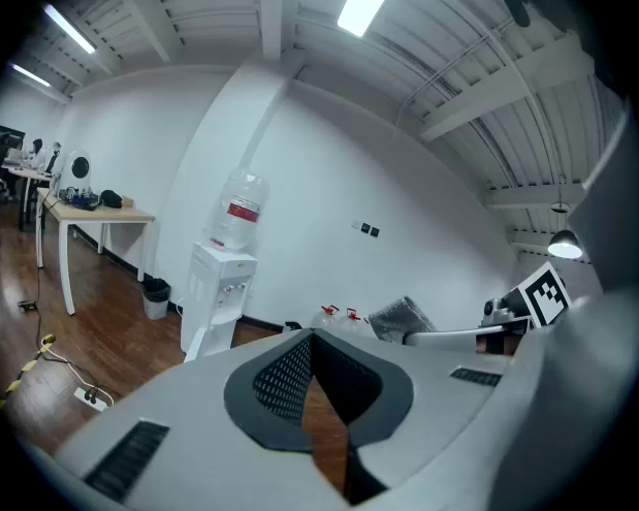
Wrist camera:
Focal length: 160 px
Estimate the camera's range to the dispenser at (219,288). 71.9 centimetres.
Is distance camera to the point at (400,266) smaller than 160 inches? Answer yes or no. Yes.
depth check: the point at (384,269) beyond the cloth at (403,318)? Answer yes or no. Yes.
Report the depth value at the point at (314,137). 130.5 centimetres.
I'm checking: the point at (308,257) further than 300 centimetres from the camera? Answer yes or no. No.
